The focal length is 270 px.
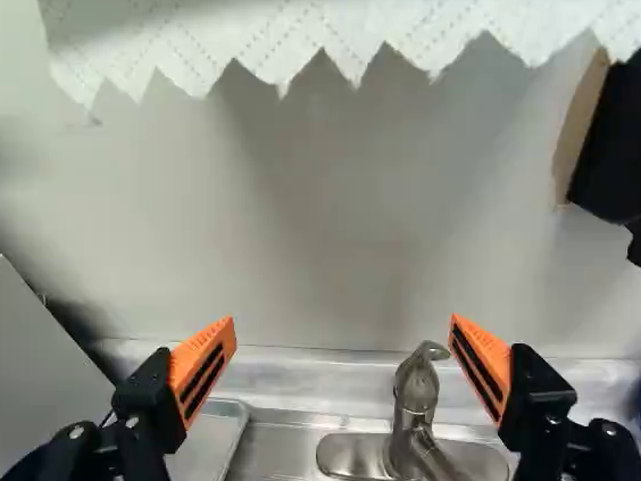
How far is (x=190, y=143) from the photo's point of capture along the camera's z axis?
0.30 metres

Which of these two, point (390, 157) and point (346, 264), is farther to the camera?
point (346, 264)

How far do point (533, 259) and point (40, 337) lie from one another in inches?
24.58

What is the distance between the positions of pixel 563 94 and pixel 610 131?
48 mm

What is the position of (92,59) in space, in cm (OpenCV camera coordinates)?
(-7.0, -5.6, 9.1)

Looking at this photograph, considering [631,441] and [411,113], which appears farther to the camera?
[411,113]

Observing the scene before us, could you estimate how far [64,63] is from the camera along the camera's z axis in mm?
93

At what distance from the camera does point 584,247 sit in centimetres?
27.5

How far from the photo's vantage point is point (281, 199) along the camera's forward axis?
313 millimetres

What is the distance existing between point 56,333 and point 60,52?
1.464 feet

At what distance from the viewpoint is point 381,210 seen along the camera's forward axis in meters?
0.30

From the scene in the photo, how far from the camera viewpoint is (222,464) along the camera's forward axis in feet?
1.21

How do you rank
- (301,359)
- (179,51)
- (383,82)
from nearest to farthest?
(179,51)
(383,82)
(301,359)

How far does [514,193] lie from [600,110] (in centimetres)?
8.9

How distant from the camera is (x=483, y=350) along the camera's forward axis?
0.13m

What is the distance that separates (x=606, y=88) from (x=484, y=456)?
442 millimetres

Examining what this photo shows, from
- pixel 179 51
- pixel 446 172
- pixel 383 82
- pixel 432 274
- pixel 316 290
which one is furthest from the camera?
pixel 316 290

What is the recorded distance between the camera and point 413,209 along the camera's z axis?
290 mm

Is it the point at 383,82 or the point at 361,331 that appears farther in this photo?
the point at 361,331

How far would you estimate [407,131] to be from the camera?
25.6 centimetres

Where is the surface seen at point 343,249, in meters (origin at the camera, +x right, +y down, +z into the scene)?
(0.029, 0.011, 0.331)

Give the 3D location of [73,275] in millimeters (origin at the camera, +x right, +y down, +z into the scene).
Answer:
(-382, 56, 442)

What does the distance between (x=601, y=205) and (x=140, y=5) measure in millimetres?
329
